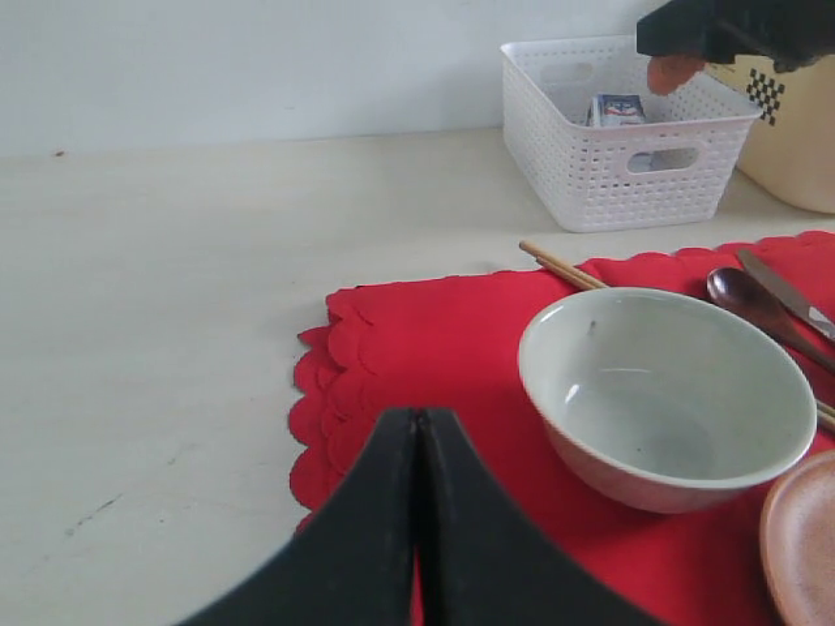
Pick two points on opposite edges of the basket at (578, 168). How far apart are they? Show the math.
Physical span: about 21.8 cm
Opposite edges: (505, 140), (750, 125)
Span in the image = sqrt((750 - 505)^2 + (140 - 125)^2) = 245 px
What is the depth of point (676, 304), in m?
0.343
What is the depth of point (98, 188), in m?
0.579
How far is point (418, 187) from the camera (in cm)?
57.2
